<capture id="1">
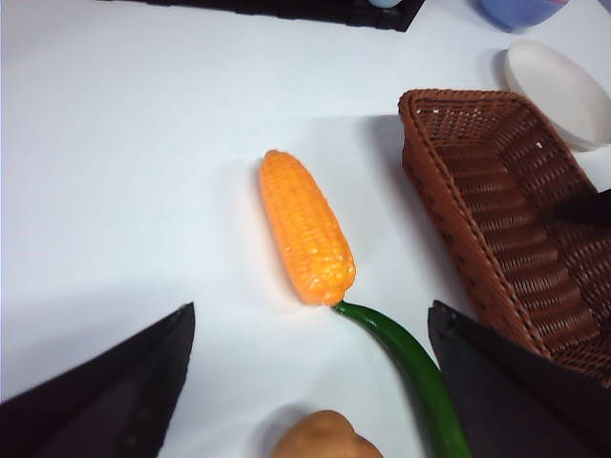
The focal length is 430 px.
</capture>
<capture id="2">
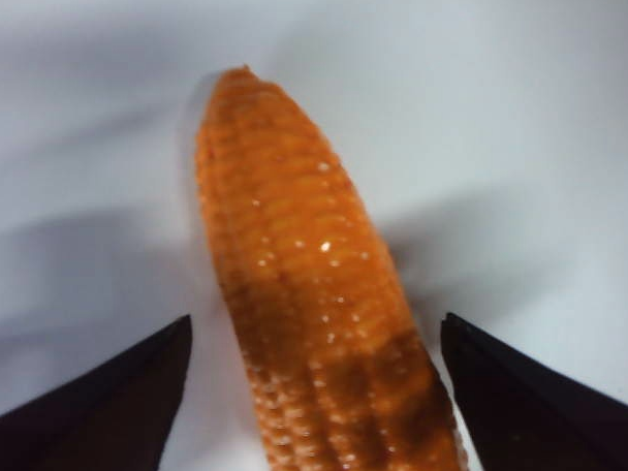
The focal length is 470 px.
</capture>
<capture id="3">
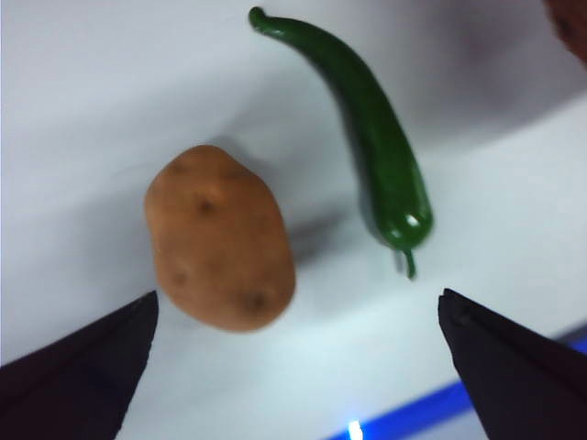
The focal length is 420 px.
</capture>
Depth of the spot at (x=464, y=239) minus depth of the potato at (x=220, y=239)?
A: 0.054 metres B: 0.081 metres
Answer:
B
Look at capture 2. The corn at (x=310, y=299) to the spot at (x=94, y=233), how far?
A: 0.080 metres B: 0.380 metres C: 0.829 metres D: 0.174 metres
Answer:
A
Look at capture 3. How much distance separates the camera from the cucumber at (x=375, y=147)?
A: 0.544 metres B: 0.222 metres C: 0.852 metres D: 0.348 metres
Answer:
B
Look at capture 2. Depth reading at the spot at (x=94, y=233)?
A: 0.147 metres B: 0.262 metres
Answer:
A
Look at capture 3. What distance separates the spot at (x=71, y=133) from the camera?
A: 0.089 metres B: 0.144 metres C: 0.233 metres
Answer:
C
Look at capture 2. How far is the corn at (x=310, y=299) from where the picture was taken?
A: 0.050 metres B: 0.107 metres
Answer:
B
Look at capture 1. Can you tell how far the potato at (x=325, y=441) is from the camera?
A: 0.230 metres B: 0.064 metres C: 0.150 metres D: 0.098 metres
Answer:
A
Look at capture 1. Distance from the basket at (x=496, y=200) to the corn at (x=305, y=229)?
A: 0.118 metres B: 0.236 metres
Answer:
B
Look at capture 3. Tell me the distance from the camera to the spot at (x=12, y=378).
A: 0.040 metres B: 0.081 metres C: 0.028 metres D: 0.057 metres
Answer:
B
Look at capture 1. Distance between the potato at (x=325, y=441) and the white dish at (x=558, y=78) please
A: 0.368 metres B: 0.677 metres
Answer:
B
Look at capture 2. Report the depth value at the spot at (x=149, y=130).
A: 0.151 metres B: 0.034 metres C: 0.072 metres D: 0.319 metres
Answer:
A
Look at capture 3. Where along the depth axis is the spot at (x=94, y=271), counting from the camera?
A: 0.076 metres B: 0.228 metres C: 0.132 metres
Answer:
B
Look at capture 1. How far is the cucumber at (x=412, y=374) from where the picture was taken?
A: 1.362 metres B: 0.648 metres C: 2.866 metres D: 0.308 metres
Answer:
D
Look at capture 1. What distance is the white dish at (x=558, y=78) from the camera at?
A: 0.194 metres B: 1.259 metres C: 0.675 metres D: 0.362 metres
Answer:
C
